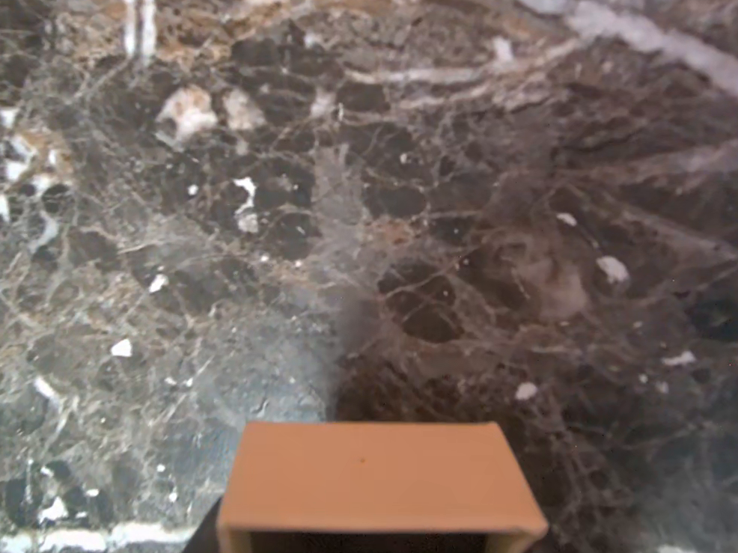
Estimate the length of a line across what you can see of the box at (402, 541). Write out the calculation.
Physical size ≈ 4.7 cm
Endpoints: (218, 541), (535, 541)
Size in the image = 535 - 218 = 317 px
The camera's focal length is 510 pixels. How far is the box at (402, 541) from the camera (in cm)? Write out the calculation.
Depth = focal length × physical size / size in the image = 510 × 4.7 / 317 = 7.6 cm
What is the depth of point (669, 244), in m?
0.096
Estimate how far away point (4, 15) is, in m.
0.136
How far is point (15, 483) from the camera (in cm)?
14.5
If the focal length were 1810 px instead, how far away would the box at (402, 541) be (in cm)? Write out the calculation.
Depth = focal length × physical size / size in the image = 1810 × 4.7 / 317 = 26.8 cm
